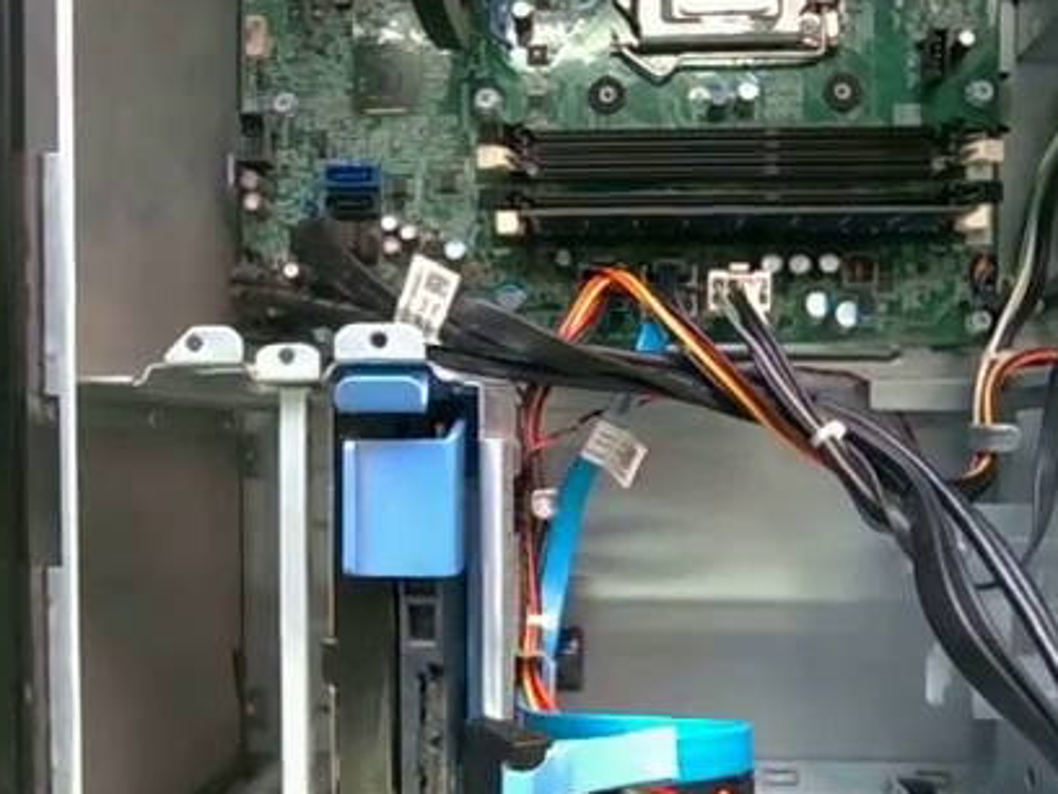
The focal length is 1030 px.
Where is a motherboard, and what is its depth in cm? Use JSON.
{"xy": [706, 68], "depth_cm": 32.6}
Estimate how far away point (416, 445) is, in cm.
19.6
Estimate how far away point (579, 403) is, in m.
0.297
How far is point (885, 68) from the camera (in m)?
0.325
